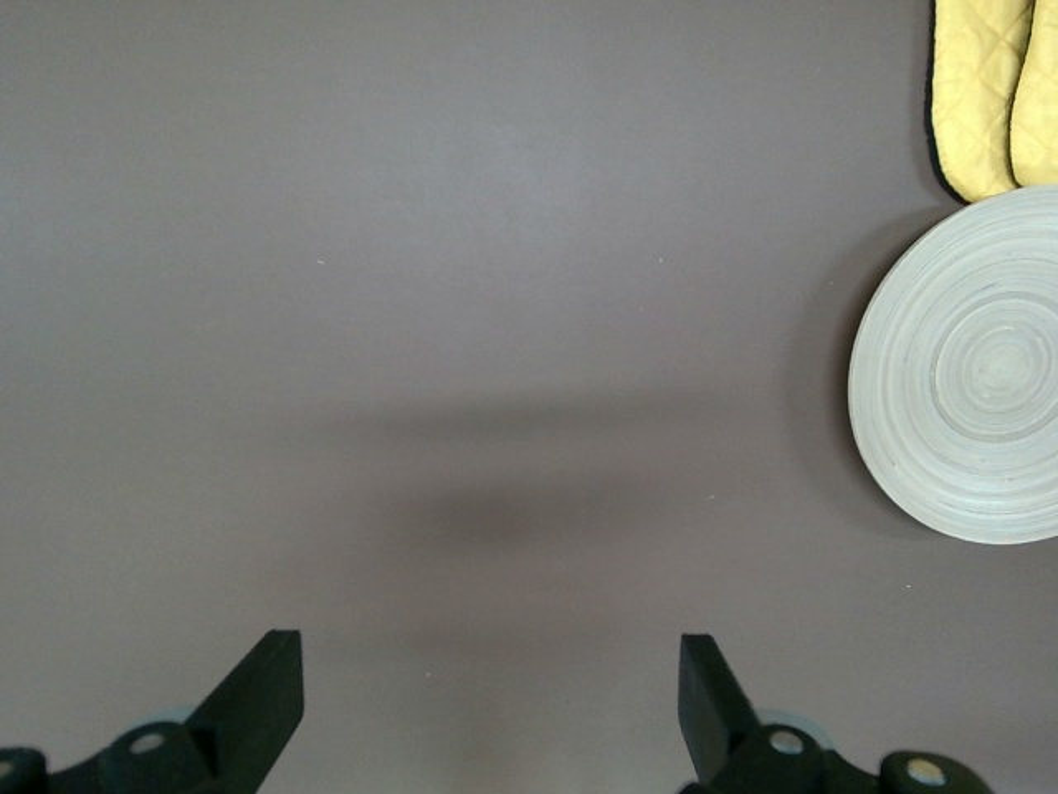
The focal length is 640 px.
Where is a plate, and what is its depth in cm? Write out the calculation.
Pixel: (953, 371)
Edges: (953, 215), (953, 535)
Size in pixels = 535 - 215 = 320 px
Physical size ≈ 27.0 cm
Distance = focal length * physical size / size in pixels = 640 * 27.0 / 320 = 54.0 cm
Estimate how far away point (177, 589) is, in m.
0.580
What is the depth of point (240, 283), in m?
0.527
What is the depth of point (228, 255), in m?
0.523
